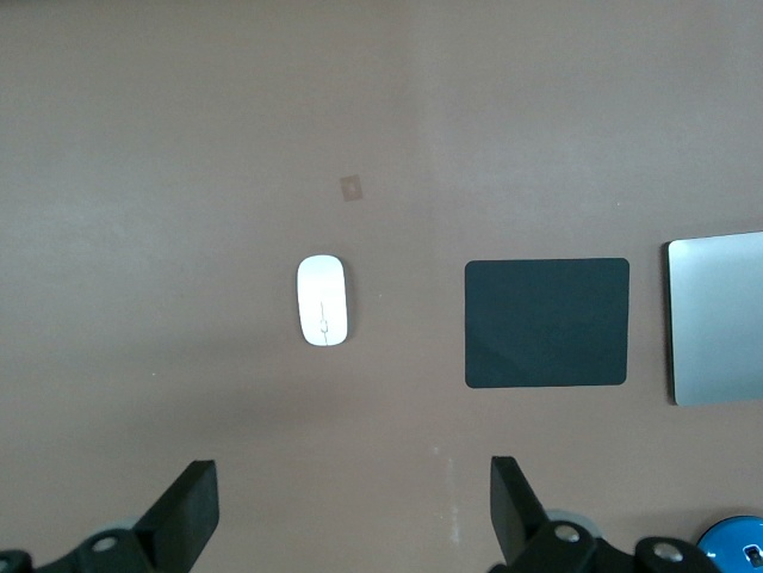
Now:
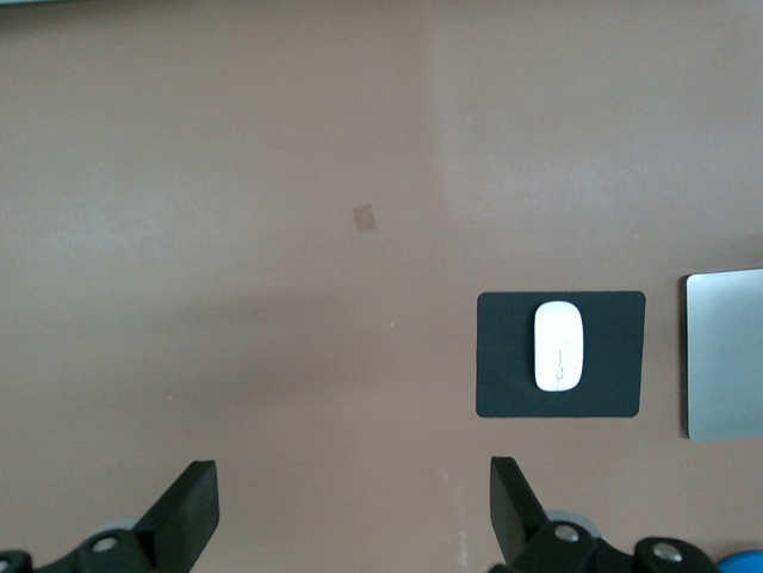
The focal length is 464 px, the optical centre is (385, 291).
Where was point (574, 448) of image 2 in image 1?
[563, 417]
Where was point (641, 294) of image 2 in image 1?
[625, 260]
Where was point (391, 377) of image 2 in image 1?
[380, 349]
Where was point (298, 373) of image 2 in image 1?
[286, 346]
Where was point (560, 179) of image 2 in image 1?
[544, 148]
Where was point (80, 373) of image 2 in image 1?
[59, 351]
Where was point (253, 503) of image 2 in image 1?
[240, 483]
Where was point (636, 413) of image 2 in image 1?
[623, 381]
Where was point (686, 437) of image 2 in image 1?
[672, 403]
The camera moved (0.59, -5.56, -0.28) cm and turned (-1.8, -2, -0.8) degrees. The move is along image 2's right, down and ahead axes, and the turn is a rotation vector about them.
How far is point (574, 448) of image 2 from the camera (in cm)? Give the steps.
In image 1: (563, 417)
Lens distortion: small
Corrected for the turn = (563, 417) rotated by (1.8, 2, 0.8) degrees = (579, 406)
Disparity in y = 406 - 448 = -42 px
Pixels from centre = 406 - 291 = 115 px
Depth = (focal length * move down - pixels from centre * move ahead) / disparity = (464 * (-5.56) - 115 * (-0.28)) / (-42) = (-2579.84 - (-32.2)) / (-42) = -2547.64 / (-42) = 60.7 cm
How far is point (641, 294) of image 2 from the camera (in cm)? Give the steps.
In image 1: (625, 260)
Lens distortion: small
Corrected for the turn = (625, 260) rotated by (1.8, 2, 0.8) degrees = (647, 248)
Disparity in y = 248 - 294 = -46 px
Pixels from centre = 248 - 291 = -43 px
Depth = (focal length * move down - pixels from centre * move ahead) / disparity = (464 * (-5.56) - (-43) * (-0.28)) / (-46) = (-2579.84 - 12.04) / (-46) = -2591.88 / (-46) = 56.3 cm
